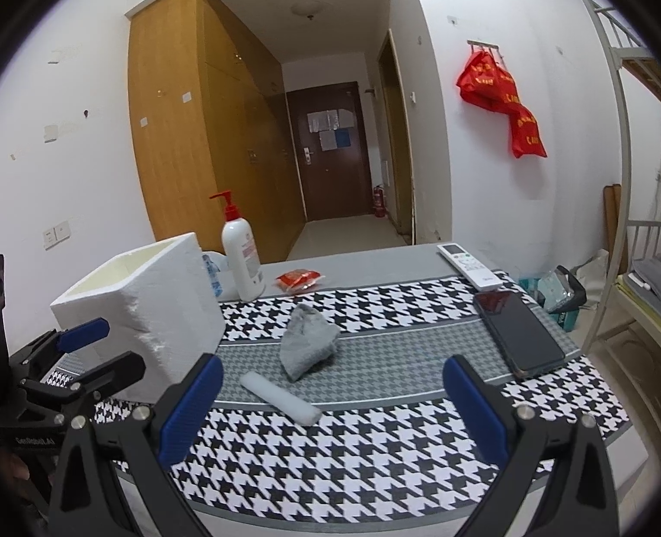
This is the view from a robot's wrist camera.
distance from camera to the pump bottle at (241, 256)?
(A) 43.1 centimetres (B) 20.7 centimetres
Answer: (A)
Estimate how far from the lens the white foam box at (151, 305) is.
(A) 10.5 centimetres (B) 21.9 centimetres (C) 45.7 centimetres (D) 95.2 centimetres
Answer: (B)
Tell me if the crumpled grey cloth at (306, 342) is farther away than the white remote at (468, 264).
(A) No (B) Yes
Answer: (A)
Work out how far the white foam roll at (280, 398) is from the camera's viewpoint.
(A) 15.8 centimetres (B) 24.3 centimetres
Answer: (B)
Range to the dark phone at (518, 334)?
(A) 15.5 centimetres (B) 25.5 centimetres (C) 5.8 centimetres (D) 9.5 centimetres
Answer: (B)
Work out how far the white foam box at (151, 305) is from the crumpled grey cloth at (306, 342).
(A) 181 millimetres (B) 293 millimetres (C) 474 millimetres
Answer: (A)
